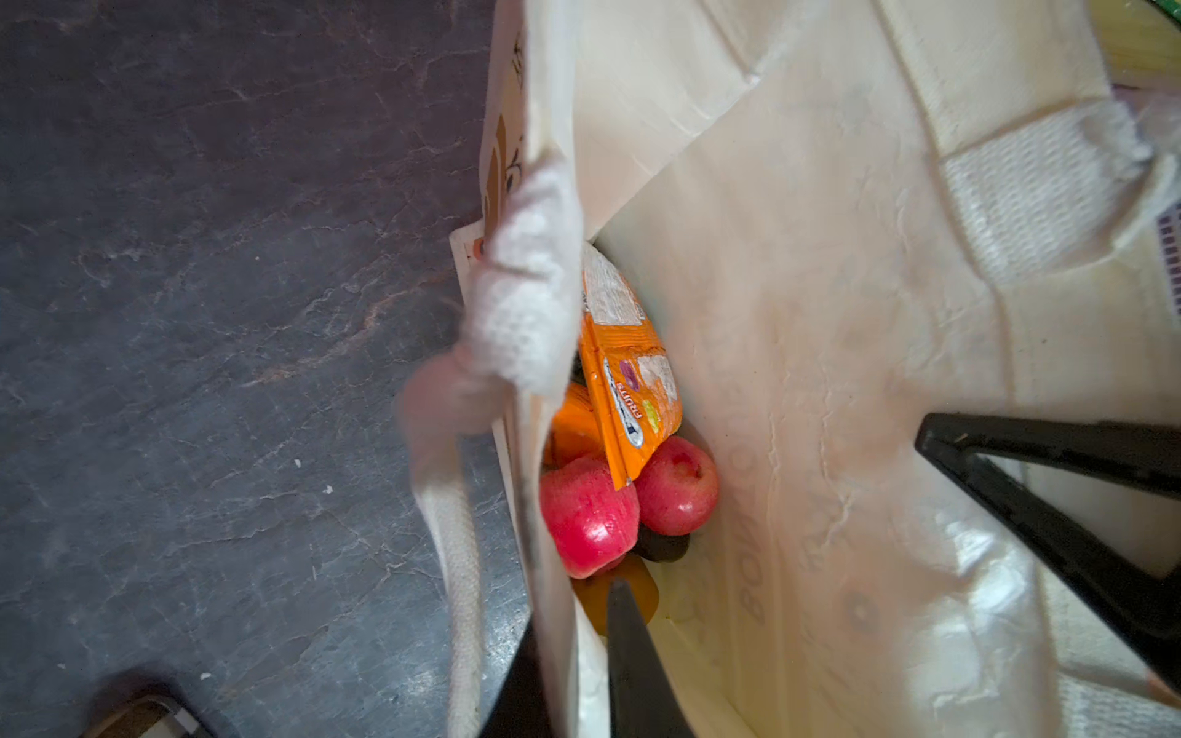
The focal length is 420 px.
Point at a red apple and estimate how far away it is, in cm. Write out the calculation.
Location: (678, 478)
Edge pixels: (651, 529), (703, 451)
Apparent size = sqrt((703 - 651)**2 + (529 - 451)**2) = 94 px
Physical size ~ 5.8 cm
Depth = focal length * physical size / apparent size = 420 * 5.8 / 94 = 25.9 cm
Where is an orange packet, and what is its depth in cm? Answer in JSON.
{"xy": [625, 362], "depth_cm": 22.1}
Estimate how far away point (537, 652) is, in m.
0.07
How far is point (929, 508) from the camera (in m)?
0.15
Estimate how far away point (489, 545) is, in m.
0.34
